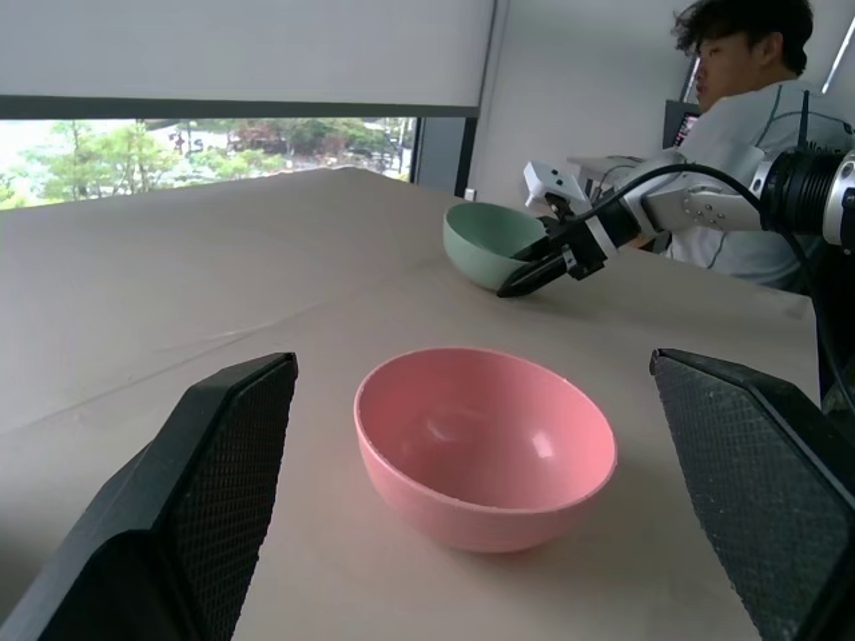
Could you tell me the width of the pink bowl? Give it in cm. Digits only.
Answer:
12.8
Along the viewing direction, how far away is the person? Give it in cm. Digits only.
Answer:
92.7
